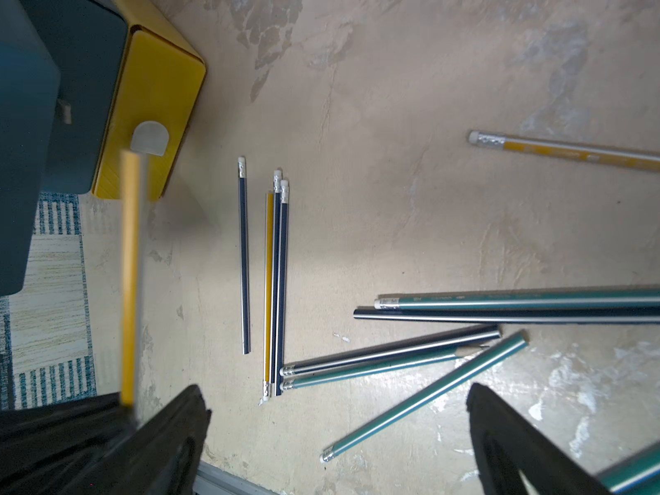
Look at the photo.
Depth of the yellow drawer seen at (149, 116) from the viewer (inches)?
12.1
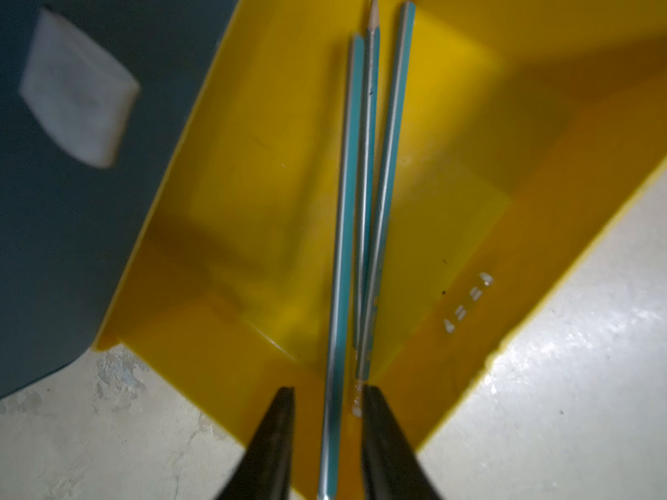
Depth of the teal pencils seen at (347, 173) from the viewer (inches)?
4.8
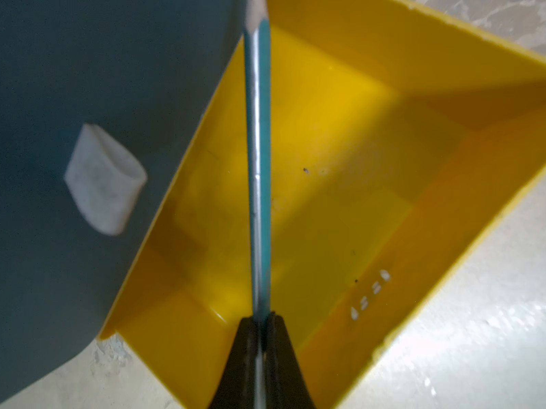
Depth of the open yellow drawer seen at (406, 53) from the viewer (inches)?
3.8
